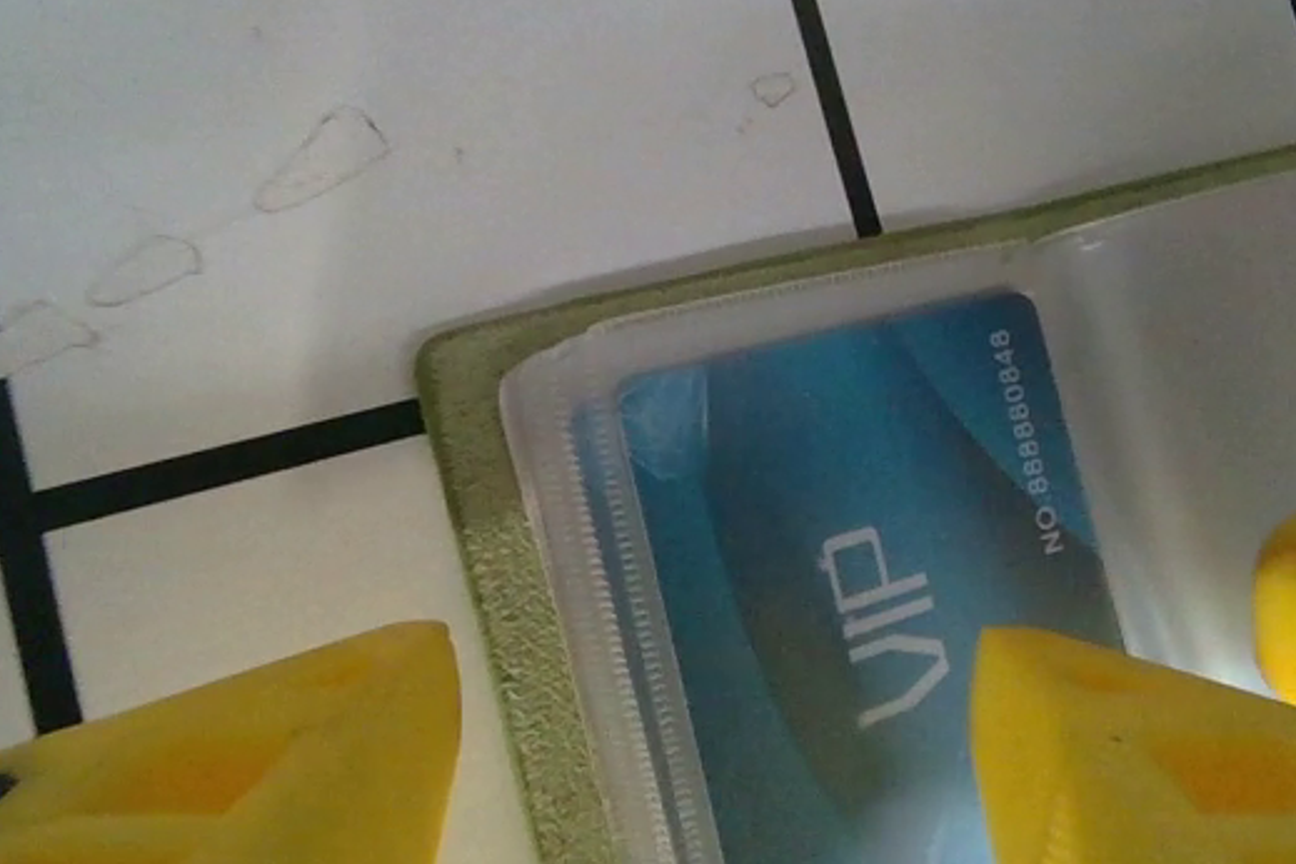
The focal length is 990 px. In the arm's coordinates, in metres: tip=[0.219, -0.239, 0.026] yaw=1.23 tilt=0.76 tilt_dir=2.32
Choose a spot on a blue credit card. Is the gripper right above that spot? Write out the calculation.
Blue credit card: at (852, 560)
Where the gripper would land: (678, 662)
Gap right in the picture ≈ 0.020 m
Gap up in the picture ≈ 0.010 m
Picture right, in the arm's axes = (cos(yaw), sin(yaw)) = (cos(1.23), sin(1.23)) = (0.334, 0.942)
Picture up, in the arm's axes = (-sin(yaw), cos(yaw)) = (-0.942, 0.334)
Move = gap right × picture right + gap up × picture up = 0.020 × (0.334, 0.942) + 0.010 × (-0.942, 0.334) = (-0.003, 0.022) m
Target = tip + move = (0.219, -0.239) + (-0.003, 0.022) = (0.216, -0.217) m
Distance to move = √((-0.003)² + 0.022²) = 0.022 m
Lined up (within 0.02 m)? 0.022 ≥ 0.02, so no
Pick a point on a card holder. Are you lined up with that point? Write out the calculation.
Card holder: at (465, 535)
Where the gripper would land: (678, 662)
Gap right in the picture ≈ -0.020 m
Gap up in the picture ≈ 0.013 m
Picture right, in the arm's axes = (cos(yaw), sin(yaw)) = (cos(1.23), sin(1.23)) = (0.334, 0.942)
Picture up, in the arm's axes = (-sin(yaw), cos(yaw)) = (-0.942, 0.334)
Move = gap right × picture right + gap up × picture up = -0.020 × (0.334, 0.942) + 0.013 × (-0.942, 0.334) = (-0.019, -0.014) m
Target = tip + move = (0.219, -0.239) + (-0.019, -0.014) = (0.200, -0.253) m
Distance to move = √((-0.019)² + (-0.014)²) = 0.024 m
Lined up (within 0.02 m)? 0.024 ≥ 0.02, so no
